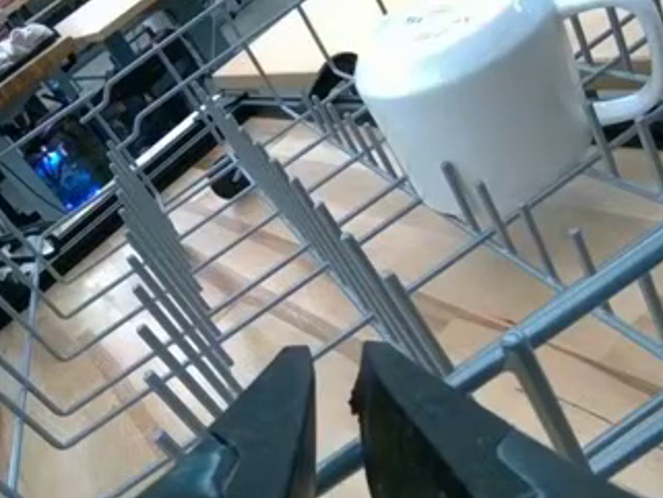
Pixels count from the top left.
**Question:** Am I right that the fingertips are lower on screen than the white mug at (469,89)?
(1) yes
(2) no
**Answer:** 1

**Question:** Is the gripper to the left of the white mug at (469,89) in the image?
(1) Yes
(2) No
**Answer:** 1

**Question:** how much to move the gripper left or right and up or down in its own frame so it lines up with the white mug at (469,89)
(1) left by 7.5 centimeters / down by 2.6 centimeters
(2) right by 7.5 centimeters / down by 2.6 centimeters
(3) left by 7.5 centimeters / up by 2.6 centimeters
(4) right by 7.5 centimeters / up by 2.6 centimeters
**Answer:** 4

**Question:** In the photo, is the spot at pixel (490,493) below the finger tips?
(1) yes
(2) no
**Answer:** 1

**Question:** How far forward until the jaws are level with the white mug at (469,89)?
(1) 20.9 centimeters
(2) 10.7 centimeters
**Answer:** 1

